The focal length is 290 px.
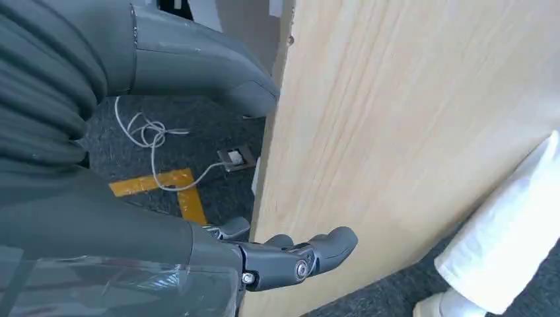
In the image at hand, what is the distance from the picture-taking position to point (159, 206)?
84.7 centimetres

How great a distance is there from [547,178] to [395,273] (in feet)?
1.532

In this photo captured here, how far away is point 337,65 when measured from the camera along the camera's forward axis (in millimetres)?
207

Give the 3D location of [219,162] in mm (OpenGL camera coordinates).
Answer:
(-214, -8, -1005)

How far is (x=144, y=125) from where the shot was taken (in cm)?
106.0

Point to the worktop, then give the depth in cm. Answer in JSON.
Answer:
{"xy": [396, 132], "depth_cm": 30.6}

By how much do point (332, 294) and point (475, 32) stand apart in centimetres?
62.9

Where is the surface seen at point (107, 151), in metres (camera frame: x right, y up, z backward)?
(-0.575, 0.030, -0.942)

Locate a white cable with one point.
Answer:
(152,141)

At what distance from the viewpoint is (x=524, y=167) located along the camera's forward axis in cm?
55.9

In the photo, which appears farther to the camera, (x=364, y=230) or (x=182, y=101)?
(x=182, y=101)

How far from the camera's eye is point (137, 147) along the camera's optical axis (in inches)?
38.62

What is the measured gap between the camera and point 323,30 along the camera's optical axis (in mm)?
182

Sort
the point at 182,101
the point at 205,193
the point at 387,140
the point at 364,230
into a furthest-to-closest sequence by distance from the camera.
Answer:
the point at 182,101 > the point at 205,193 > the point at 364,230 > the point at 387,140

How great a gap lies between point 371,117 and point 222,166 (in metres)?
0.795

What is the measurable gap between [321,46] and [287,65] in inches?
1.02

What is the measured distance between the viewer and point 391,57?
22.5cm

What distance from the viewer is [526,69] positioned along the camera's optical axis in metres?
0.335

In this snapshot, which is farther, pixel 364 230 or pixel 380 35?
pixel 364 230
